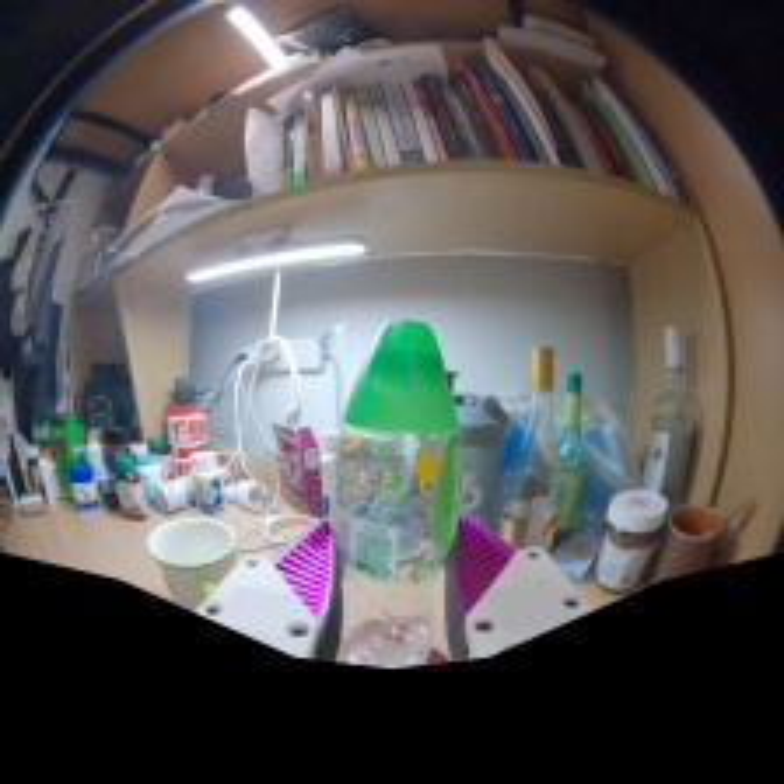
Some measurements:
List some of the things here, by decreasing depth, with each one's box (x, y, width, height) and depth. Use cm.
magenta box: [273, 424, 49, 94]; 45.6 cm
gray container: [455, 392, 53, 136]; 32.2 cm
white and green mug: [147, 518, 91, 91]; 23.8 cm

